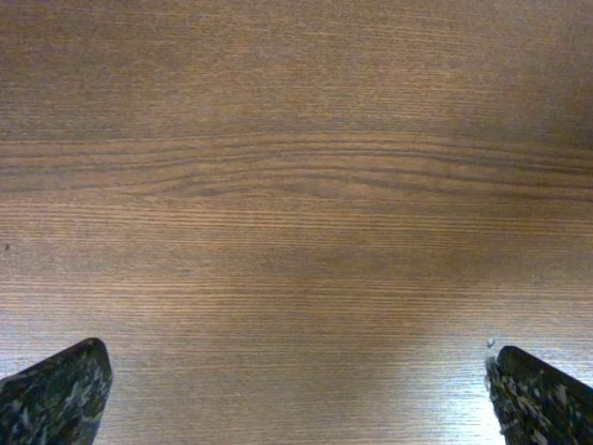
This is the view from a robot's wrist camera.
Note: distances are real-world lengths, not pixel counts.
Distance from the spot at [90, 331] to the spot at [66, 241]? 2.3 in.
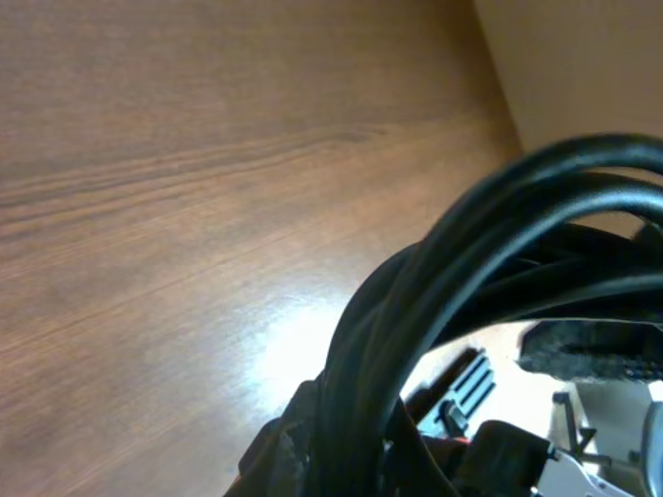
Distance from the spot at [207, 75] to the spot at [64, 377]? 11.2 in.
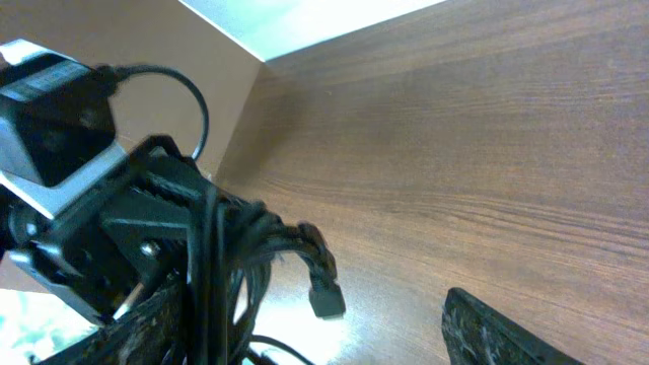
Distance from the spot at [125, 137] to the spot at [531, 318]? 37.1 in.
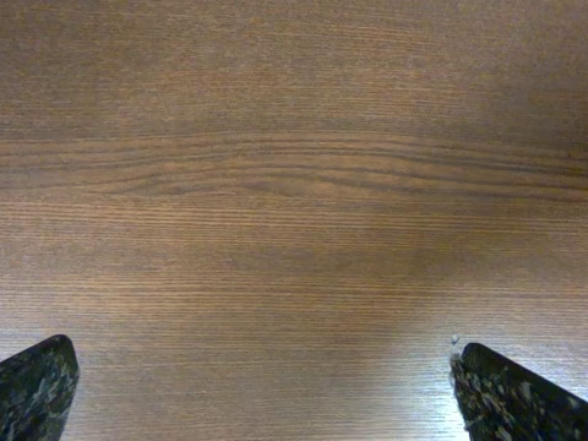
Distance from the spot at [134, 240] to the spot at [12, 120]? 4.2 in.
